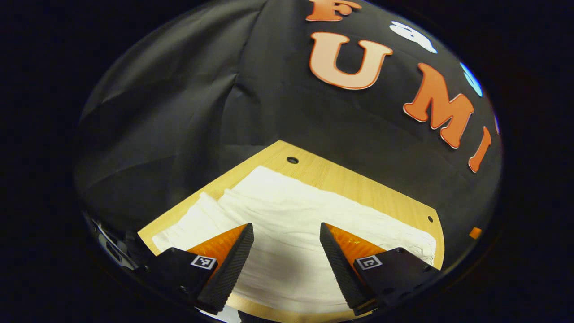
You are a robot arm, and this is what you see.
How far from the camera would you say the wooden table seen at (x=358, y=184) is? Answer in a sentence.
The wooden table seen at (x=358, y=184) sits about 23.8 in away.

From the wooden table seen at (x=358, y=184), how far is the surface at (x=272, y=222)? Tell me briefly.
Just about 18.5 in.

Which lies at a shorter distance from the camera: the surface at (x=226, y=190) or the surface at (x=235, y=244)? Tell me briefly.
The surface at (x=235, y=244).

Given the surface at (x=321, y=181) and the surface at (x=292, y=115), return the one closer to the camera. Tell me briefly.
The surface at (x=321, y=181).

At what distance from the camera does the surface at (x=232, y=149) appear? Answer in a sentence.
The depth is 28.4 in.

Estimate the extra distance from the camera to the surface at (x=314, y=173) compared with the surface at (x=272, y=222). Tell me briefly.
By about 10.8 in.

